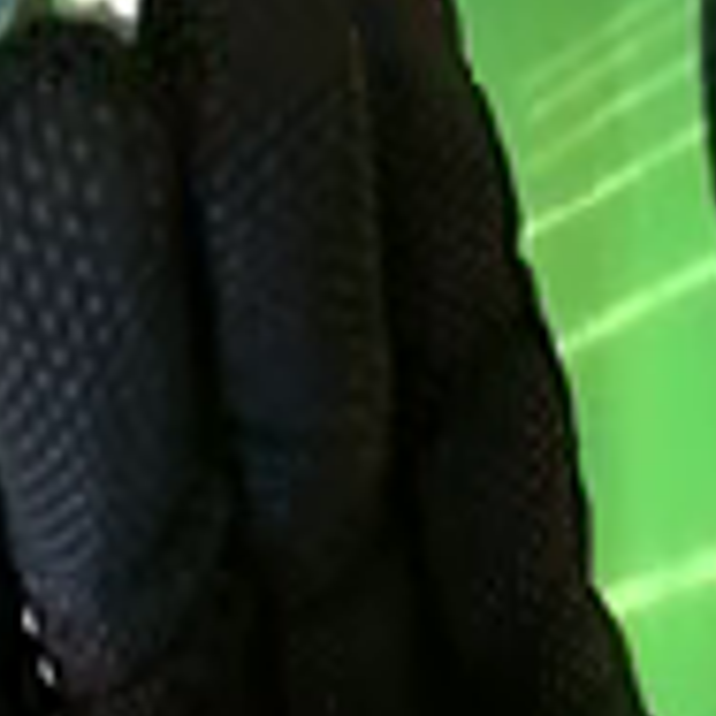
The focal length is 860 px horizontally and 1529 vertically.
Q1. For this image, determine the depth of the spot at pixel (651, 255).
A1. Measured from the camera, the spot at pixel (651, 255) is 34.7 in away.

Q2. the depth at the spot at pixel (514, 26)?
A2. From the lens, the spot at pixel (514, 26) is about 35.9 in away.

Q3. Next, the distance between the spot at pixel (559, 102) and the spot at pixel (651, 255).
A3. The direct distance between the spot at pixel (559, 102) and the spot at pixel (651, 255) works out to 5.1 in.

